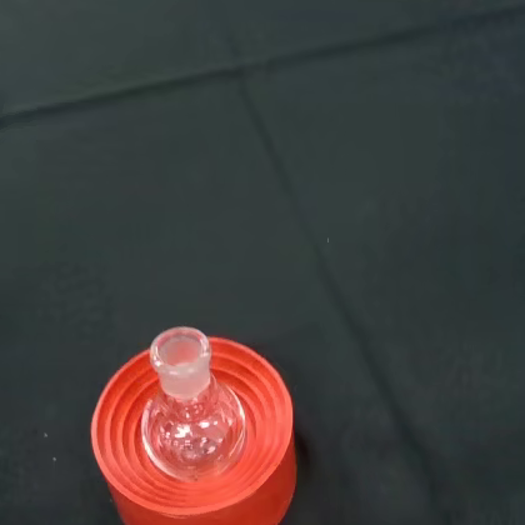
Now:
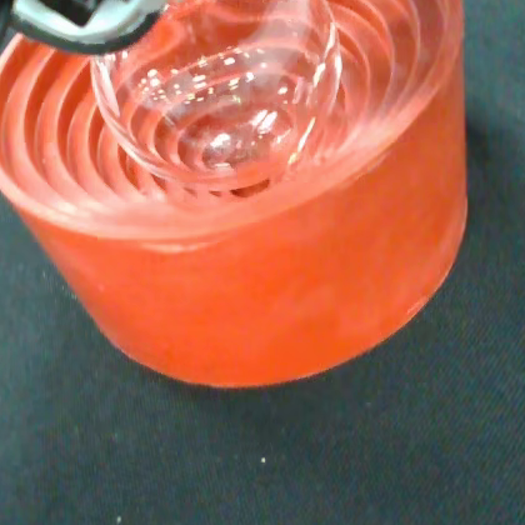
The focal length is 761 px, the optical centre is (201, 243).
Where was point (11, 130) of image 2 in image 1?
[103, 437]
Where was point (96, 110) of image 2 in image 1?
[138, 424]
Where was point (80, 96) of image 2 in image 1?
[132, 413]
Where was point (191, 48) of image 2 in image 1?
[186, 416]
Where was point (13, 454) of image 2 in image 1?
out of view
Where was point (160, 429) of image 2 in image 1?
out of view
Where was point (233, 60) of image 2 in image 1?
[202, 424]
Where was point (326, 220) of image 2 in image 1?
[231, 510]
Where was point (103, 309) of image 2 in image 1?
[132, 521]
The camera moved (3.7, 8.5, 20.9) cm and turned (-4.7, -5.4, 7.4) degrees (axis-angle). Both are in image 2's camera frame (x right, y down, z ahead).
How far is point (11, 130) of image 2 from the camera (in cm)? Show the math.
Same point in image 1: (103, 437)
Lens distortion: small
With the camera's turn undone = (103, 437) rotated by (4.7, 5.4, -7.4) degrees = (197, 377)
Disparity in y = 377 - 130 = 247 px
Pixels from centre = 377 - 243 = 134 px
Depth = (focal length * move down - pixels from centre * move ahead) / disparity = (761 * 8.5 - 134 * 20.9) / 247 = (6468.5 - 2800.6) / 247 = 3667.9 / 247 = 14.8 cm
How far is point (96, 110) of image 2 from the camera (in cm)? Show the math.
Same point in image 1: (138, 424)
Lens distortion: small
With the camera's turn undone = (138, 424) rotated by (4.7, 5.4, -7.4) degrees = (230, 361)
Disparity in y = 361 - 110 = 251 px
Pixels from centre = 361 - 243 = 118 px
Depth = (focal length * move down - pixels from centre * move ahead) / disparity = (761 * 8.5 - 118 * 20.9) / 251 = (6468.5 - 2466.2) / 251 = 4002.3 / 251 = 15.9 cm
